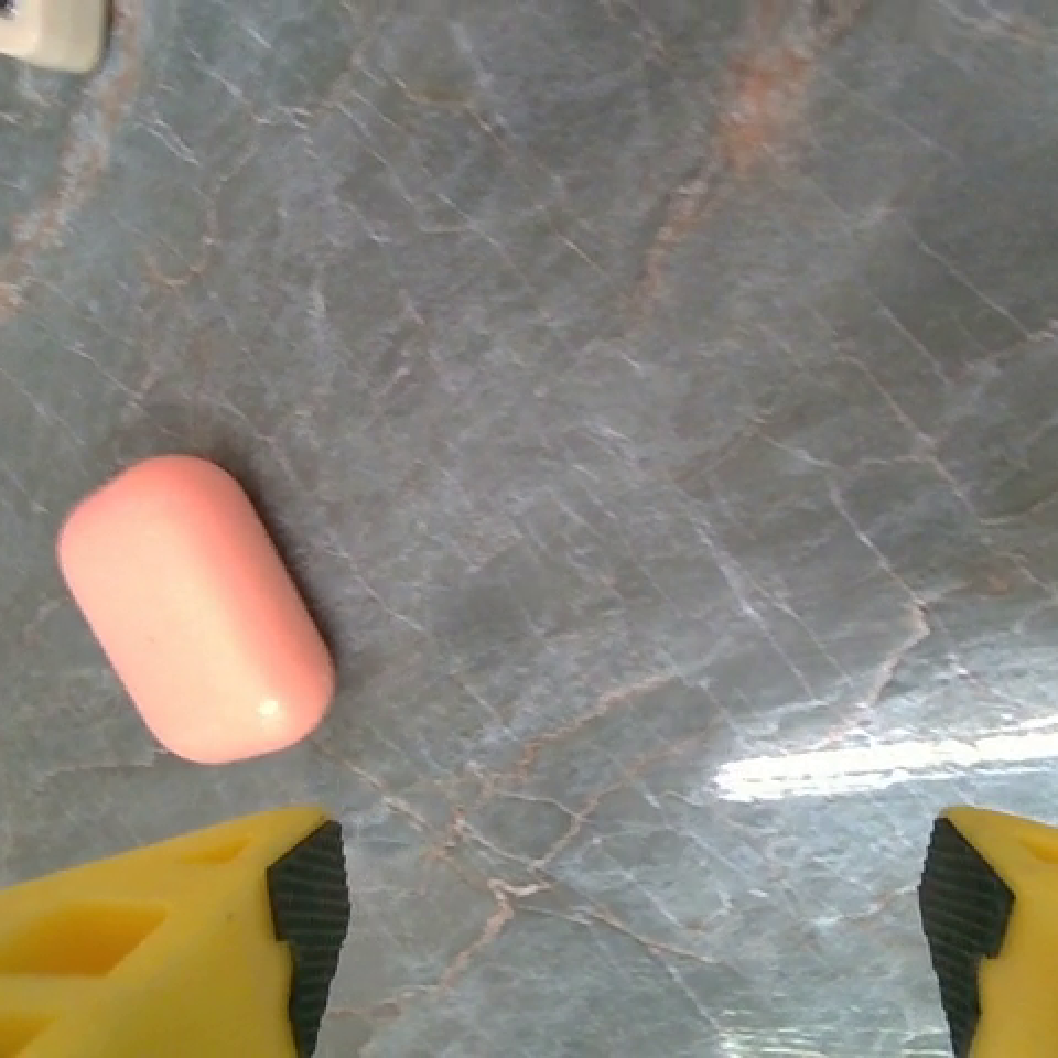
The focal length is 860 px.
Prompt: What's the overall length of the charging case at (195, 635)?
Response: Around 5.9 cm.

